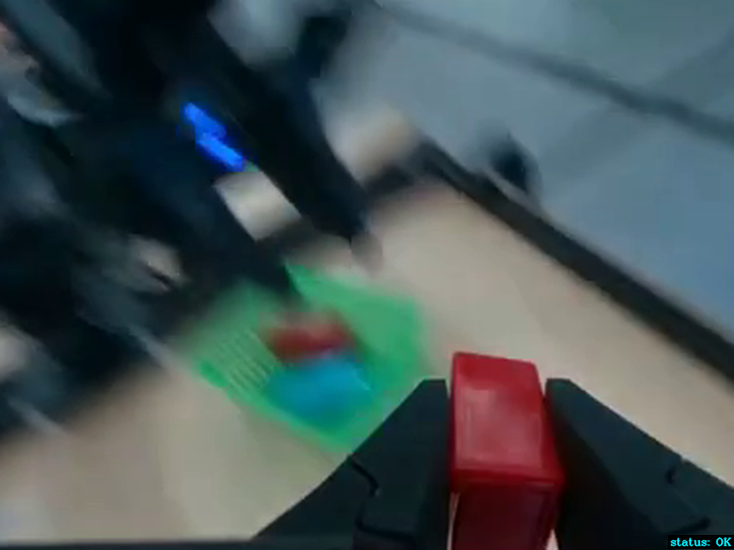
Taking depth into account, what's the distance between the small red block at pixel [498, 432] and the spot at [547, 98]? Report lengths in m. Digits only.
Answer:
2.52
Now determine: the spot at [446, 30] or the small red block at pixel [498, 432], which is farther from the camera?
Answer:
spot at [446, 30]
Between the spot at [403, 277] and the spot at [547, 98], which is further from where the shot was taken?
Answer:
spot at [547, 98]
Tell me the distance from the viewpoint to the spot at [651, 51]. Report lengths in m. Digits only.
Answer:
2.43
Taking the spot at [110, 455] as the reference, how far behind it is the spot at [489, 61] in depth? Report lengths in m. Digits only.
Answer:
2.30
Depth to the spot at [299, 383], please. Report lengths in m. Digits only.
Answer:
0.47
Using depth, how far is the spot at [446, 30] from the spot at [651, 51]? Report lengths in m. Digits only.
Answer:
1.12
